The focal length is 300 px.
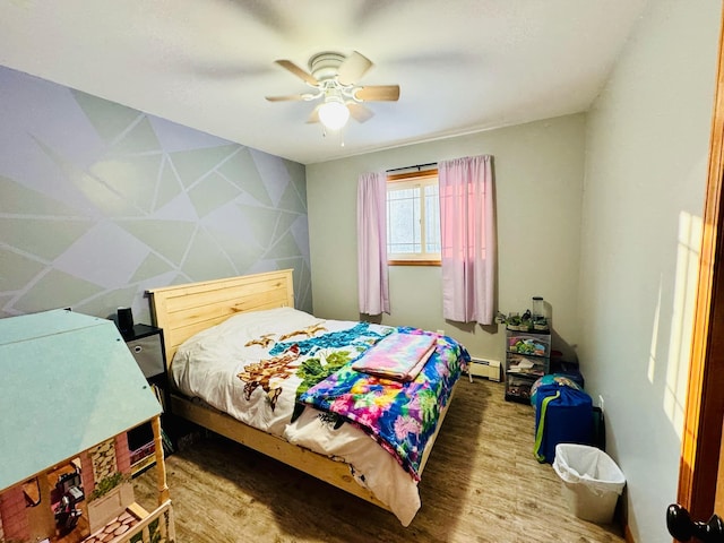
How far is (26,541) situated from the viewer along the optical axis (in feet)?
2.98

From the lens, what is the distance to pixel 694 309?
3.07ft

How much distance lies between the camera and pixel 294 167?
3.98 meters

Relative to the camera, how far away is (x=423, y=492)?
1.82m

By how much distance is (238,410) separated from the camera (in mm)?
1937

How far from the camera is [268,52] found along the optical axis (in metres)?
1.73

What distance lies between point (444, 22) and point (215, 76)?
1441 mm

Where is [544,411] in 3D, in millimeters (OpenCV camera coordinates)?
(1216, 930, 1994)

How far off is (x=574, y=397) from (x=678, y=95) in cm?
175

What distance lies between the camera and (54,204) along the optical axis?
1992 mm

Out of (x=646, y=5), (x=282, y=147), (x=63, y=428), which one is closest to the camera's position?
(x=63, y=428)

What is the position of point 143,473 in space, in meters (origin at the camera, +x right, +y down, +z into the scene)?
(-1.51, 1.39, 2.06)

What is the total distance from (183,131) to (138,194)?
742mm

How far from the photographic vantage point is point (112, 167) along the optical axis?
2.26 m

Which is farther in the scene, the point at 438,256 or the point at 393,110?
the point at 438,256

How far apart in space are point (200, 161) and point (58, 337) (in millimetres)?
2181

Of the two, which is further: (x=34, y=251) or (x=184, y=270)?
(x=184, y=270)

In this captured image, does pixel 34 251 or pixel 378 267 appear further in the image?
pixel 378 267

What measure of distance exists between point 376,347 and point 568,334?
2.00 m

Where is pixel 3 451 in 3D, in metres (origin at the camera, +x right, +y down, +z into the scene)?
(-0.97, 0.49, 0.81)

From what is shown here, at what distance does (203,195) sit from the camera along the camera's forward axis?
2.91 m

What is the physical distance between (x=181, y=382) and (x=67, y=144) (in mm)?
1850

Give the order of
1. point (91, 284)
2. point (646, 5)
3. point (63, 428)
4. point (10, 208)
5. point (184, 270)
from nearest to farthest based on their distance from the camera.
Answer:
point (63, 428) → point (646, 5) → point (10, 208) → point (91, 284) → point (184, 270)
